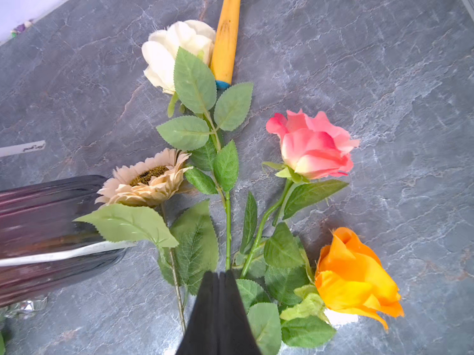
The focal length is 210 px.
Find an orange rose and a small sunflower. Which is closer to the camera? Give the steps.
Orange rose: pixel (356, 287), depth ~ 16.3 cm
Small sunflower: pixel (138, 191), depth ~ 18.7 cm
Depths: 16.3 < 18.7
Closer to the camera: orange rose
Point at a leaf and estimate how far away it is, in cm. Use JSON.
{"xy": [233, 103], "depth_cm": 20.8}
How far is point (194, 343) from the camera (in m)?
0.057
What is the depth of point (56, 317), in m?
0.279
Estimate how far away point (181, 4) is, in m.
0.264
